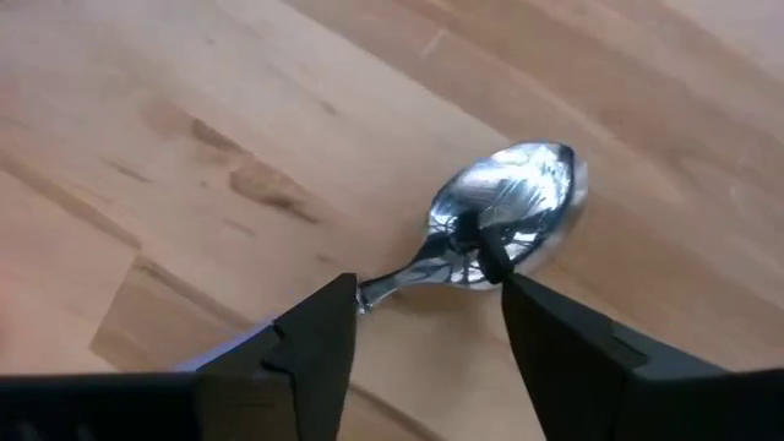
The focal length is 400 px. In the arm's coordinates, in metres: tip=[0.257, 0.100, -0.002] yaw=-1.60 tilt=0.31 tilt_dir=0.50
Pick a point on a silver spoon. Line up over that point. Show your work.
Silver spoon: at (508, 214)
Where the gripper would land: (438, 288)
Offset right in the image ≈ 0.018 m
Offset up in the image ≈ 0.021 m
Image right, in the arm's axes = (cos(yaw), sin(yaw)) = (cos(-1.60), sin(-1.60)) = (-0.029, -1.000)
Image up, in the arm's axes = (-sin(yaw), cos(yaw)) = (1.000, -0.029)
Move = offset right × image right + offset up × image up = 0.018 × (-0.029, -1.000) + 0.021 × (1.000, -0.029) = (0.020, -0.019) m
Target = tip + move = (0.257, 0.100) + (0.020, -0.019) = (0.277, 0.081) m
Length of the move = √(0.020² + (-0.019)²) = 0.028 m
Lined up before the move (within 0.02 m)? 0.028 ≥ 0.02, so no
